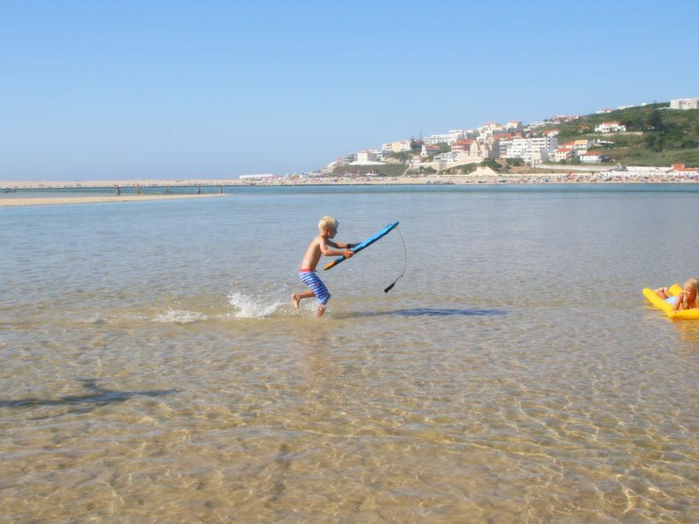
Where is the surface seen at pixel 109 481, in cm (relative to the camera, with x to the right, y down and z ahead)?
(-189, 174, 524)

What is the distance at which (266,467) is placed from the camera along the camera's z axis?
553 centimetres

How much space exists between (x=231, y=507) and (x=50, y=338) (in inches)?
241

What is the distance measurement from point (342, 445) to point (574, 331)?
5.80 metres

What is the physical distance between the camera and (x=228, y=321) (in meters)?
11.2

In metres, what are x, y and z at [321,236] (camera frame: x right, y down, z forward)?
(-0.47, -0.42, 11.13)

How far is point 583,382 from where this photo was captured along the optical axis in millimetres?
7843

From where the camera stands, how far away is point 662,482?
532cm

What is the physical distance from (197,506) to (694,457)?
4.17m

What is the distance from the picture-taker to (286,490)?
17.0ft

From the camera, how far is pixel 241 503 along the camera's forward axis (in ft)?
16.3

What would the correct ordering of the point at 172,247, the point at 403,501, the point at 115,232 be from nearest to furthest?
the point at 403,501, the point at 172,247, the point at 115,232

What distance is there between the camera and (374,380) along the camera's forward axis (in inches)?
311

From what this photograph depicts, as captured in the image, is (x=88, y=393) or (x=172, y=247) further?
(x=172, y=247)

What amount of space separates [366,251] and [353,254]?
415 inches

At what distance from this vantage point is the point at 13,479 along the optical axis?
17.2 feet

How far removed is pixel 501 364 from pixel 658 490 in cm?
341

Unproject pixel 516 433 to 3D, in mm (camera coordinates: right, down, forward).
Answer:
(1567, 1605, 6282)

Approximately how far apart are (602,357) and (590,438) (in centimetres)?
313

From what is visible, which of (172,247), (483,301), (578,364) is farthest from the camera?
(172,247)

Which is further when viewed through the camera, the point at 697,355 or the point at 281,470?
the point at 697,355

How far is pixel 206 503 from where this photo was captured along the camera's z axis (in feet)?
16.3

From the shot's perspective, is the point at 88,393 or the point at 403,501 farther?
the point at 88,393
